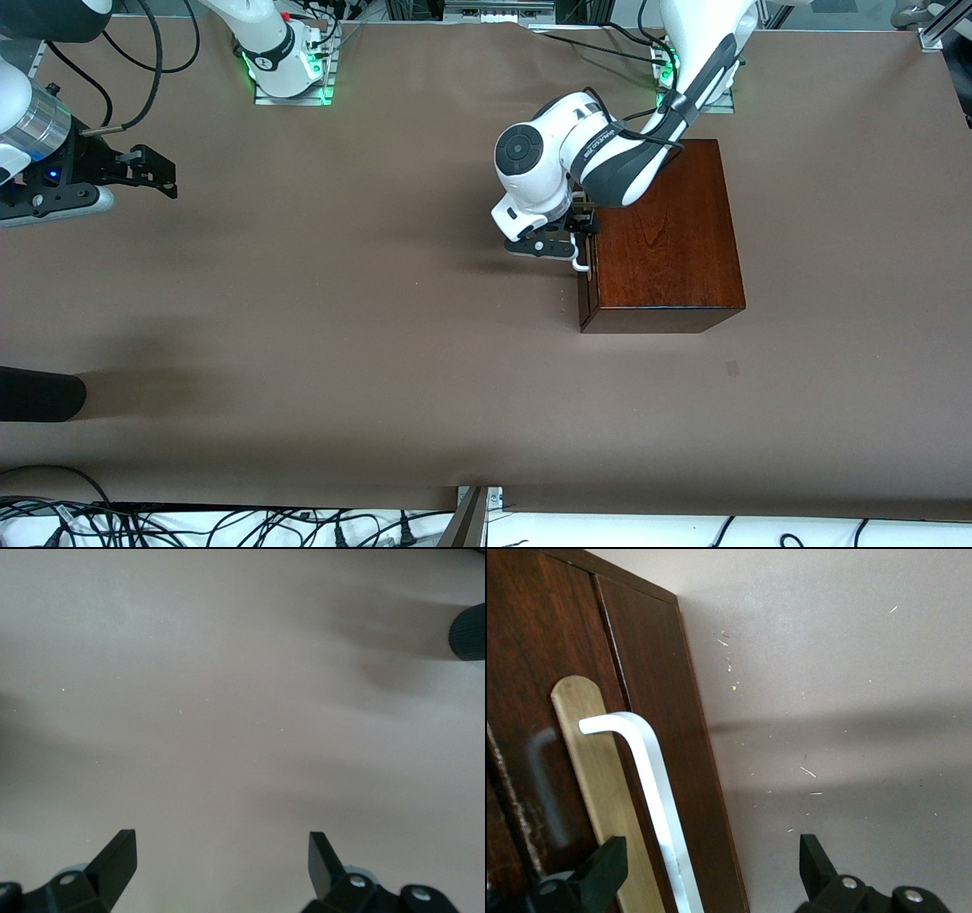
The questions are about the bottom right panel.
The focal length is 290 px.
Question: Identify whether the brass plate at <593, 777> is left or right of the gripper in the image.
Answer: Going by the photo, left.

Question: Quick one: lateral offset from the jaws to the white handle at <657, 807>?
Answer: Just about 0.024 meters to the left.

